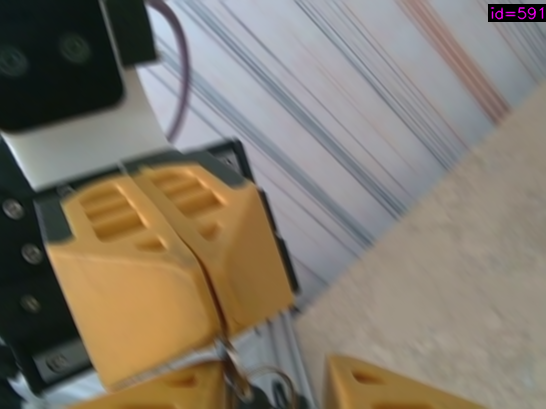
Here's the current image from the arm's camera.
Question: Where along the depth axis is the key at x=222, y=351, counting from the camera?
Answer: 8.7 cm

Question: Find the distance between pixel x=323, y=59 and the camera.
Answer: 64.5 cm

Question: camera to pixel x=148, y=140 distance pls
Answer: 15.7 cm

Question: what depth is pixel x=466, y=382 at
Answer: 41.0 cm

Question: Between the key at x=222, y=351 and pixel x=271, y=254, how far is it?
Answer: 2.5 cm

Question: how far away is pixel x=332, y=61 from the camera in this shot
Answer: 64.9 cm

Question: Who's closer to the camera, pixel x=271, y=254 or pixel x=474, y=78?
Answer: pixel x=271, y=254

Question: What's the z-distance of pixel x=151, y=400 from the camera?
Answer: 7.2 cm

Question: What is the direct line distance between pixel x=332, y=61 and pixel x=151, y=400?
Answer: 63.6 cm

